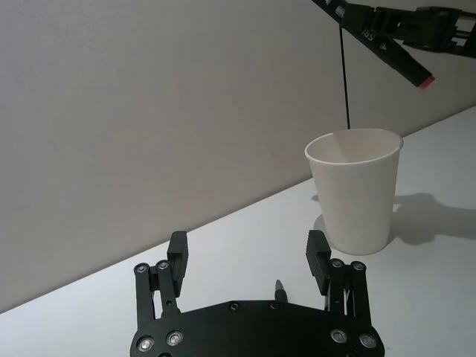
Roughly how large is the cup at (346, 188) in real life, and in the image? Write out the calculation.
True size: about 13.1 cm
Edge pixels: (338, 249), (356, 128)
Apparent size = sqrt((356 - 338)^2 + (249 - 128)^2) = 122 px
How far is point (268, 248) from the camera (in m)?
0.350
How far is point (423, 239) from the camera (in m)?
0.301
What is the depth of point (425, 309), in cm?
23.4
